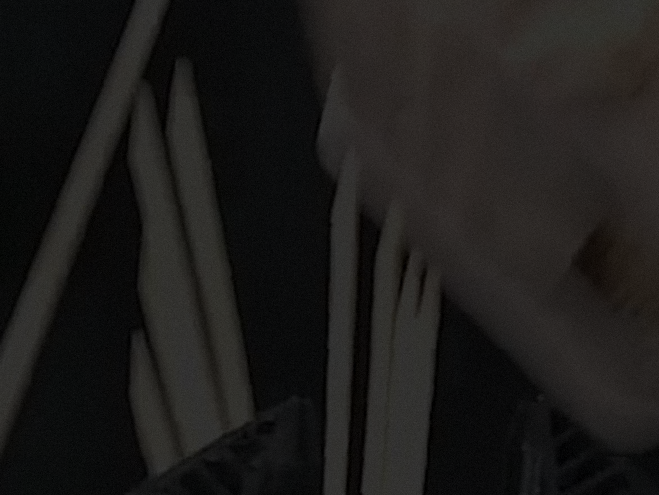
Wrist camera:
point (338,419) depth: 29.6 cm
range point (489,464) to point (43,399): 13.1 cm
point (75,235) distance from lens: 31.4 cm
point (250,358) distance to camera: 30.1 cm
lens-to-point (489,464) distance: 29.0 cm
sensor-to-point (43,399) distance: 30.3 cm
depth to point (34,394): 30.4 cm
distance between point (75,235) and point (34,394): 4.9 cm
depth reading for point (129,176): 31.8 cm
